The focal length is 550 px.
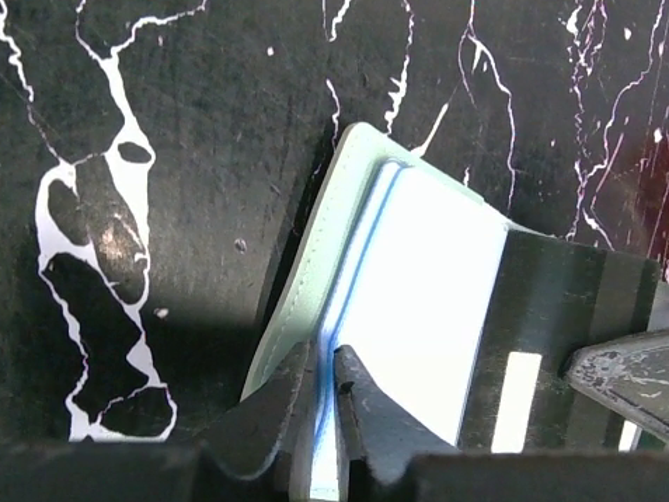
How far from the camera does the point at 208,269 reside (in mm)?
137

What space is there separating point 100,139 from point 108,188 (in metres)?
0.011

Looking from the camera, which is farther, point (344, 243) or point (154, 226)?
point (344, 243)

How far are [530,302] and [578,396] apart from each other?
0.038m

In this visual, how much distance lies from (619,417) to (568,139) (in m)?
0.104

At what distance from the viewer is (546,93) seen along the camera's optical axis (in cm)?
20.2

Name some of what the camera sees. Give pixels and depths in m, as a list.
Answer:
- pale green cover (316, 246): 0.148 m
- dark credit card (565, 326): 0.184 m

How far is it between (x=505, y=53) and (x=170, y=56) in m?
0.115

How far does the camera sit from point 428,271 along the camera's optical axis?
16.7 cm

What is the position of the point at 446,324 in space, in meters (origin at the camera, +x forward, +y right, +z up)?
(0.173, 0.036, -0.024)

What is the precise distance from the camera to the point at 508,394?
18.6 cm

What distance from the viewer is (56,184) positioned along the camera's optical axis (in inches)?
4.58

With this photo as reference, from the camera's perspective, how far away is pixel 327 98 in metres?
0.152

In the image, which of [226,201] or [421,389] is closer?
[226,201]

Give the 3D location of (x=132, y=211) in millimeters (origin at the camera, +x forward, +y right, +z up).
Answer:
(125, -46, 9)

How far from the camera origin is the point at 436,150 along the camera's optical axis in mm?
175

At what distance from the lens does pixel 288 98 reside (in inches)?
5.72

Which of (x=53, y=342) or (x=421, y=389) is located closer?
(x=53, y=342)
